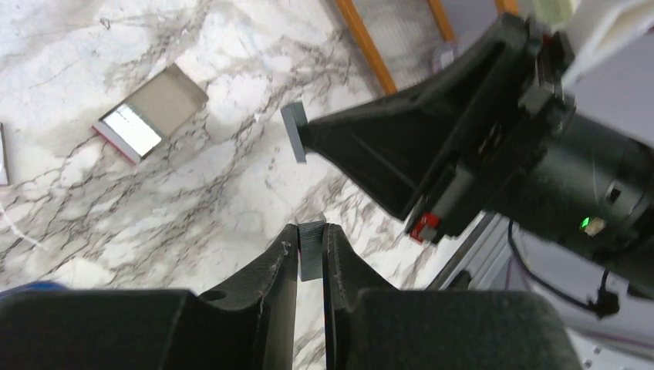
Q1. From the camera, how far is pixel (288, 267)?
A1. 9.9 centimetres

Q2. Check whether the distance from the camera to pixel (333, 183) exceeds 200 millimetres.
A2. Yes

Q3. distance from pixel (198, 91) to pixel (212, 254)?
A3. 14.1 centimetres

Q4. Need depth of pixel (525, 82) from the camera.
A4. 11.7 centimetres

